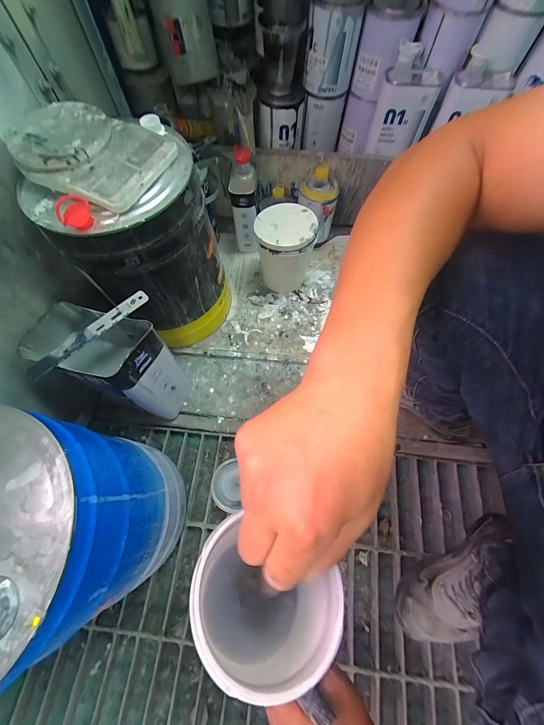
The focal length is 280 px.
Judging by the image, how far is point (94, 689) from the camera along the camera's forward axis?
1.608 ft

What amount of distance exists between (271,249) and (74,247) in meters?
0.363

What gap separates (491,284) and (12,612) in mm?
504

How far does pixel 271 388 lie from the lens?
0.675m

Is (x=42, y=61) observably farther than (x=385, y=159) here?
No

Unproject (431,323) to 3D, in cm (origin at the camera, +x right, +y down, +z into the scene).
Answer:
(17.6, -4.3, 30.9)

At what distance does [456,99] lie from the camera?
513mm

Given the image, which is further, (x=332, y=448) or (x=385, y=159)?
(x=385, y=159)

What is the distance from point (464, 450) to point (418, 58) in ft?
2.392

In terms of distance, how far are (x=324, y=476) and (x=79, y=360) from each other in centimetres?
47.8

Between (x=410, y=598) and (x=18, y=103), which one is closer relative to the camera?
(x=18, y=103)

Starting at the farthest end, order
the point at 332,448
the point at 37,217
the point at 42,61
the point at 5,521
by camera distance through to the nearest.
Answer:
1. the point at 42,61
2. the point at 37,217
3. the point at 5,521
4. the point at 332,448

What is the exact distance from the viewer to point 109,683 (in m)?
0.496

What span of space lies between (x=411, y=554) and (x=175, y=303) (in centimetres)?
66.7

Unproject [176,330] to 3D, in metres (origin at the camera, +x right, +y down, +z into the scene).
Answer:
(-0.216, -0.073, 0.629)

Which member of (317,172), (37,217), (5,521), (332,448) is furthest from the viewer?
(317,172)

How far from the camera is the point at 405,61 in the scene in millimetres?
450

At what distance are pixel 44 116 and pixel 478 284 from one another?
1.963 ft

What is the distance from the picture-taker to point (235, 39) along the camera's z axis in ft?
1.990

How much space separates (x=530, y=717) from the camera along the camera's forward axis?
0.200 meters

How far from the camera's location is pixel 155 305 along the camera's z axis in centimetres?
53.4

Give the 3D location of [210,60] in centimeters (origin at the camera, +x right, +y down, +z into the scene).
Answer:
(-12.2, -60.1, 55.5)

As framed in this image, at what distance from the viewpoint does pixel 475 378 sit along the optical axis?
1.113 feet
